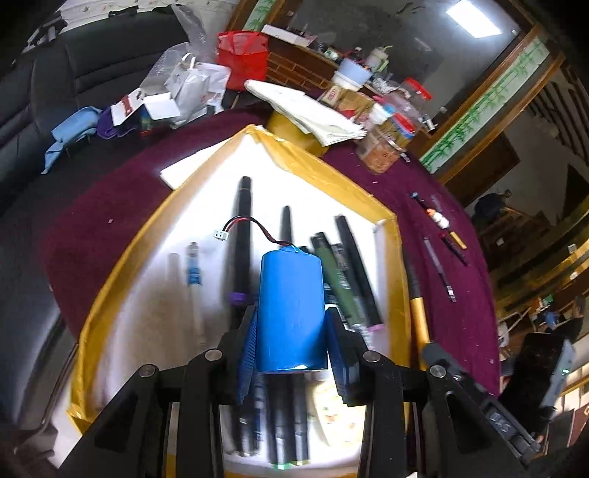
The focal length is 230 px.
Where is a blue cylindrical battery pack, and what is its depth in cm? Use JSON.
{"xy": [291, 305], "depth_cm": 11.0}
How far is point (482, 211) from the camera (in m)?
2.40
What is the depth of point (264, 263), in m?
0.12
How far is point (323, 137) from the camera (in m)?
0.28
